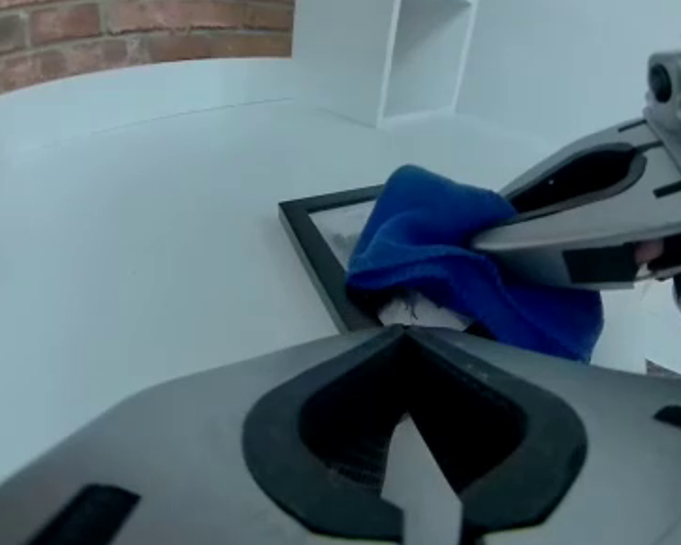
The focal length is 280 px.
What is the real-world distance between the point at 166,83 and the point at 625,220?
51.3 centimetres

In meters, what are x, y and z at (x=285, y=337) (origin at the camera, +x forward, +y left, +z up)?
(0.139, 0.026, -0.031)

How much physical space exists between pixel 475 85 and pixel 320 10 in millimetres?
406

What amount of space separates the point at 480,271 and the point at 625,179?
0.074m

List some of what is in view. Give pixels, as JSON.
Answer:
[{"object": "blue cloth", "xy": [439, 243]}]

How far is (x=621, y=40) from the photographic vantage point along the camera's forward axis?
0.284 m

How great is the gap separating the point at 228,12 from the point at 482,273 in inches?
23.08

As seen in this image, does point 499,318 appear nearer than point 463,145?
Yes

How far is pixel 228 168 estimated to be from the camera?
10.06 inches

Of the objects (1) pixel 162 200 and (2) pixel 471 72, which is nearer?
(1) pixel 162 200

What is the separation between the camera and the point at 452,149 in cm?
34.7

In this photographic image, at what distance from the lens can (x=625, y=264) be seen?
0.072m

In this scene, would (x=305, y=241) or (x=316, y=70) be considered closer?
(x=305, y=241)

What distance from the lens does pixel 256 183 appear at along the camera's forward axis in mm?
238

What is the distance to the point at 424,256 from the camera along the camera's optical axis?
0.400 ft

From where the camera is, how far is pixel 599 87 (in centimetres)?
35.5

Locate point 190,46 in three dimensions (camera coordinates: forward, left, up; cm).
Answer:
(37.2, 28.0, 36.3)

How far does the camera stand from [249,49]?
0.441 m
